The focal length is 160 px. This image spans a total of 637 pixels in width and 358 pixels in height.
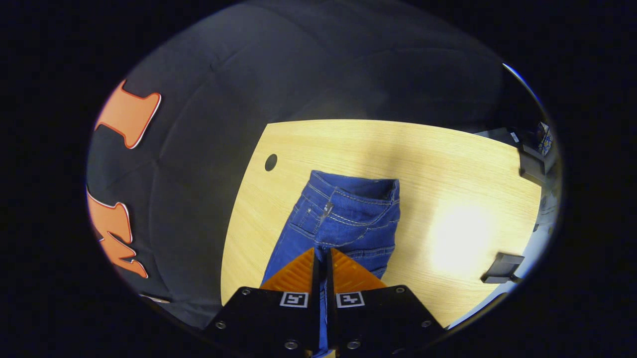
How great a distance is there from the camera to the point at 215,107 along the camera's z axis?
0.32m

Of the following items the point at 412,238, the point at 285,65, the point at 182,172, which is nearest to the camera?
the point at 412,238

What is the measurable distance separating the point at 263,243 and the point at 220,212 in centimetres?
23.2

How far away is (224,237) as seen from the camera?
50.5 centimetres

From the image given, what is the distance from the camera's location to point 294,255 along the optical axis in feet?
0.92

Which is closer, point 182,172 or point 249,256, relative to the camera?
point 182,172

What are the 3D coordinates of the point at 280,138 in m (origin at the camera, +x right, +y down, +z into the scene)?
(-0.114, -0.148, 0.437)

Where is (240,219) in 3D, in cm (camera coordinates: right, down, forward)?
(-26.0, 13.4, 46.4)

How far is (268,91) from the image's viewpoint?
42.0 cm

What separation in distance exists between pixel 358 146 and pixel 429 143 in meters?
0.13

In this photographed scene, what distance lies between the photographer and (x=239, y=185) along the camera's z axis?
20.11 inches

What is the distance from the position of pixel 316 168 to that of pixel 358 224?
19.7 centimetres

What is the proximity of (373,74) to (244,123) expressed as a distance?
1.608 ft

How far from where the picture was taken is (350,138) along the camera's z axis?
0.29 metres

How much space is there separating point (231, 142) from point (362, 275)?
49.8cm

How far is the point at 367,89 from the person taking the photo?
50.0 centimetres

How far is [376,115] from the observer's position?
24.65 inches

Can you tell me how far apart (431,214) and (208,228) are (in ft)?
1.99

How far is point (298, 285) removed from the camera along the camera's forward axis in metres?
0.07

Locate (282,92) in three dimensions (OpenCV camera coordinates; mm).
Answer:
(-125, -349, 446)

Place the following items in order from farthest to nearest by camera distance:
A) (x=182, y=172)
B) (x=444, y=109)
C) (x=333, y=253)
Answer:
(x=444, y=109) → (x=182, y=172) → (x=333, y=253)

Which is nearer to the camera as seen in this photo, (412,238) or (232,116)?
(412,238)
